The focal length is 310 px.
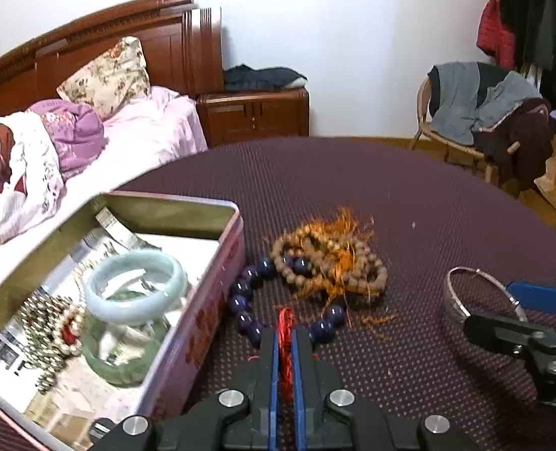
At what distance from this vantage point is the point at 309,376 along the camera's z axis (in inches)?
3.30

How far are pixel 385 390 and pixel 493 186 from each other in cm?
33.6

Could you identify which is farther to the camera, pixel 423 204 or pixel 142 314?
pixel 423 204

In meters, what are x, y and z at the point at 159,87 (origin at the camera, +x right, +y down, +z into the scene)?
(-0.592, -0.708, 1.373)

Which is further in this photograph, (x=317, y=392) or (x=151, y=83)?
(x=151, y=83)

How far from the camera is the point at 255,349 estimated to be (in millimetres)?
180

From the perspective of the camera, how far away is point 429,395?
14.6 cm

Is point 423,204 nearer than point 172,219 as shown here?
No

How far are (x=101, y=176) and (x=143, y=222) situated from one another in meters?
0.641

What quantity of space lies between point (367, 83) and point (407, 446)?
80.39 inches

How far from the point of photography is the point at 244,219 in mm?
293

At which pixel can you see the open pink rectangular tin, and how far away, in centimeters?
(198, 313), 16.1 centimeters

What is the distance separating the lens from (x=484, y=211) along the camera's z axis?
0.300m

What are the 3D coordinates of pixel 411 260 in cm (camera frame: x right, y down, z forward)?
(11.1, 2.8, 24.2)

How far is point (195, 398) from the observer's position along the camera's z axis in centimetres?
15.2

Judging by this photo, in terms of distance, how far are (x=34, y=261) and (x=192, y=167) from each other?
24.1 centimetres

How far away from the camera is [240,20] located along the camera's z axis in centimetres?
148.0

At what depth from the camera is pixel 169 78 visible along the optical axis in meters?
1.389
